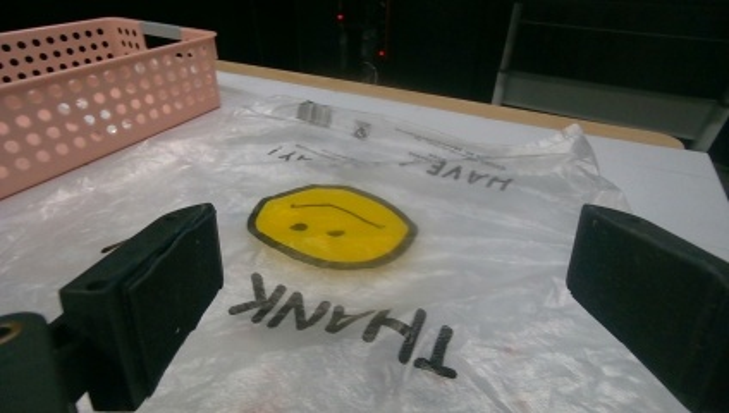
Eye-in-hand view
Q1. Need depth of the spot at pixel (705, 339) from the camera. (Unit: cm) Roughly is fine. Number only.
A1. 6

Q2. Need depth of the spot at pixel (373, 341) from the camera. (Unit: cm) Roughly is fine. Number only.
A2. 19

Q3. Need depth of the spot at pixel (334, 174) from the camera. (Unit: cm) Roughly is fine. Number only.
A3. 31

